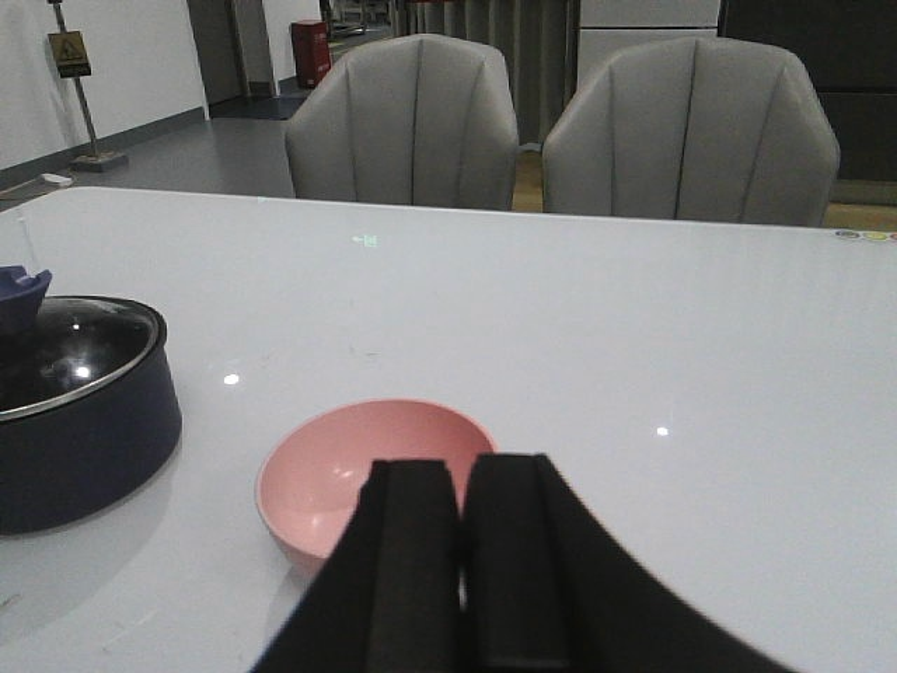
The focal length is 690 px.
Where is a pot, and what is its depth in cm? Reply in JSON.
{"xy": [88, 403], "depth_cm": 40.1}
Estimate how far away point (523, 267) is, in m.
0.772
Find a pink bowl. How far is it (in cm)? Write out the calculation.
Position in the image: (310, 483)
Edges: (264, 518), (472, 419)
Apparent size = √((472 - 264)² + (518 - 419)²) = 230 px
Real size ≈ 13.0 cm
Depth = focal length · real size / apparent size = 690 · 13.0 / 230 = 39.0 cm
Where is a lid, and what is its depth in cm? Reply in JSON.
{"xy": [86, 342], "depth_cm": 44.9}
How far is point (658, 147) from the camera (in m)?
1.258
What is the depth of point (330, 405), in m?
0.538
